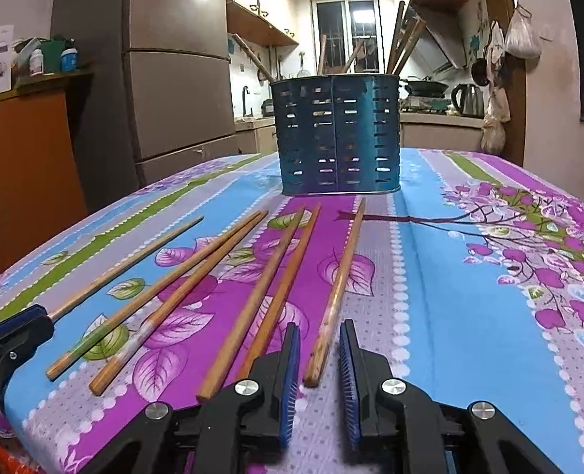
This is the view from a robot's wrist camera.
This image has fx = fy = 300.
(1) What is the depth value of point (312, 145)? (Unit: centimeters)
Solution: 32.9 centimeters
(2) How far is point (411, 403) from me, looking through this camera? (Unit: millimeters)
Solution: 63 millimeters
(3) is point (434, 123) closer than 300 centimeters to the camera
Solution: Yes
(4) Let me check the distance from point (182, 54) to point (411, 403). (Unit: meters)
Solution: 1.120 meters
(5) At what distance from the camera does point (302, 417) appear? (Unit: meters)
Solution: 0.094 meters
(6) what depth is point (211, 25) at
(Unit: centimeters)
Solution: 95.5 centimeters
